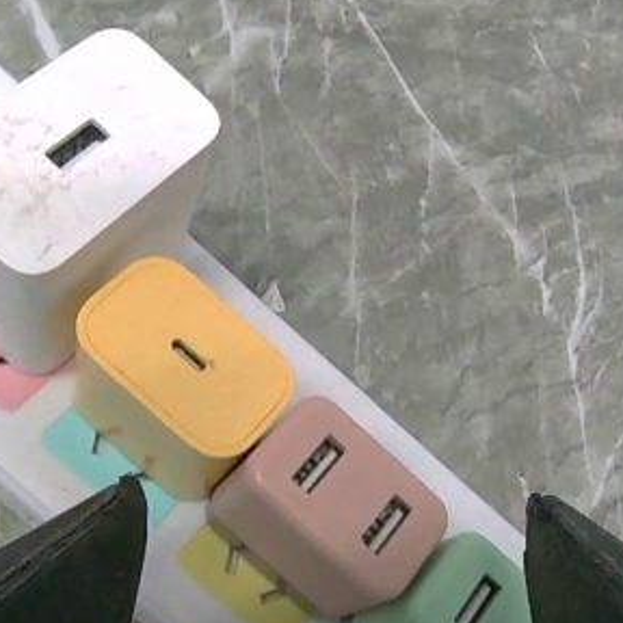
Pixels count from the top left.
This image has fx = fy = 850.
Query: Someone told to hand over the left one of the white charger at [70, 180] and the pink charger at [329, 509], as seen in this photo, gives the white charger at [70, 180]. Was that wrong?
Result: no
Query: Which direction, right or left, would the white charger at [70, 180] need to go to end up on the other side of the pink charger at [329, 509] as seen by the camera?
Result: right
